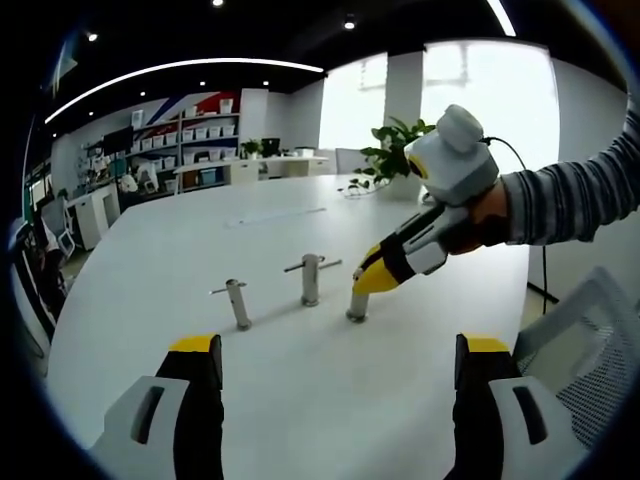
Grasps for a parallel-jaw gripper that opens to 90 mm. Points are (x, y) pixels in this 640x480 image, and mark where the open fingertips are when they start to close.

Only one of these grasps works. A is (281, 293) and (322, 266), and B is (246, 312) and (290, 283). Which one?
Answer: A

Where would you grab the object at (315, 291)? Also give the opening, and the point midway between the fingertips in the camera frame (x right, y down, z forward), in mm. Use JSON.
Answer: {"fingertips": [[287, 294], [321, 268]], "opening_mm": 67, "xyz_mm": [-33, 42, 250]}

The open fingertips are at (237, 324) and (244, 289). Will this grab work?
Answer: Yes

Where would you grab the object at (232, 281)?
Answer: [[224, 295], [257, 314]]

